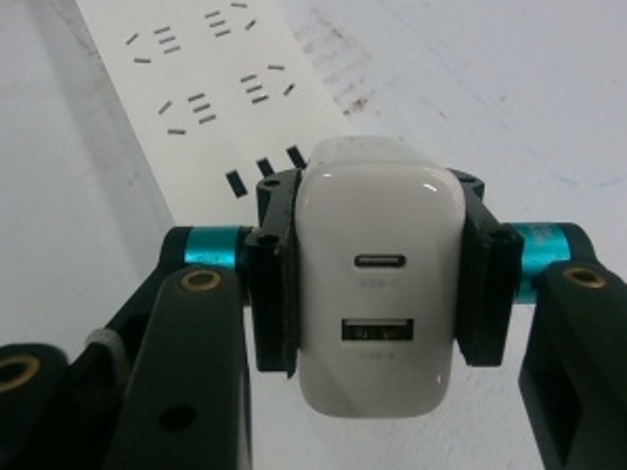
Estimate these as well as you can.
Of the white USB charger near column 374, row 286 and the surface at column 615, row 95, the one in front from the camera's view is the white USB charger near column 374, row 286.
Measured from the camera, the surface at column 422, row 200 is 90 mm away.
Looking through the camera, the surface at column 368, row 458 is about 184 mm away.
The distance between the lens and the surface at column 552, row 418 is 70 mm.
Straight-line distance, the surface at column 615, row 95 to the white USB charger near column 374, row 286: 251 mm.
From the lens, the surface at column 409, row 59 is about 258 mm away.
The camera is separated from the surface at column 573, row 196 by 234 mm.
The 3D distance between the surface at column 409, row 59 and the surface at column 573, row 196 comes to 117 mm.
